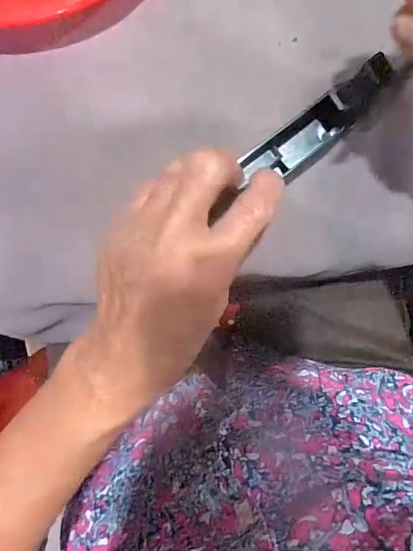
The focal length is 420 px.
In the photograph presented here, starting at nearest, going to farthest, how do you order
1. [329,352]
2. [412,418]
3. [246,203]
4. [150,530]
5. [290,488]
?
[246,203]
[290,488]
[150,530]
[412,418]
[329,352]

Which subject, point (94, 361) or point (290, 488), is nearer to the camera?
point (94, 361)

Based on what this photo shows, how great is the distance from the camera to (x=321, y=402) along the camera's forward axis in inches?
12.10

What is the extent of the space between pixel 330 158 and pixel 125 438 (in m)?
0.259

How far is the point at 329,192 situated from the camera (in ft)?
0.896

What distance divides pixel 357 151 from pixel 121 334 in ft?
0.610

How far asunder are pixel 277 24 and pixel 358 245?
0.149 m

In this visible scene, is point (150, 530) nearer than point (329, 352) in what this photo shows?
Yes

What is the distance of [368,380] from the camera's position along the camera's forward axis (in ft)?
1.144

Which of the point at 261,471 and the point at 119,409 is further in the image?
the point at 261,471

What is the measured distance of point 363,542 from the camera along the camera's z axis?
20.5 cm

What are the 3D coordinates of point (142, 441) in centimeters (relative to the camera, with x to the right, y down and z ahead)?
(-4.9, 12.8, 32.6)

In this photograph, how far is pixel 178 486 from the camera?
0.904 ft

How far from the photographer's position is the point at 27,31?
269 millimetres

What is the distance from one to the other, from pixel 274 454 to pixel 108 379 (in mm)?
111

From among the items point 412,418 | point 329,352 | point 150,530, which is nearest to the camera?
point 150,530

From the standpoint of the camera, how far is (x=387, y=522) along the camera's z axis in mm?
214

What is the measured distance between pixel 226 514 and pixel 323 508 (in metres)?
0.054

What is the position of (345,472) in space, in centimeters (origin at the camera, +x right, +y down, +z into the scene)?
(8.5, 12.0, 24.7)

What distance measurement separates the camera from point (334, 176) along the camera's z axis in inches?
10.65

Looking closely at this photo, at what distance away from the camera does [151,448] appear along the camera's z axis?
31.8 cm

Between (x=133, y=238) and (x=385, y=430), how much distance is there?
0.759 ft

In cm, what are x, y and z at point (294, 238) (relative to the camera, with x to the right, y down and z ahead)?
(5.9, -2.5, 27.8)
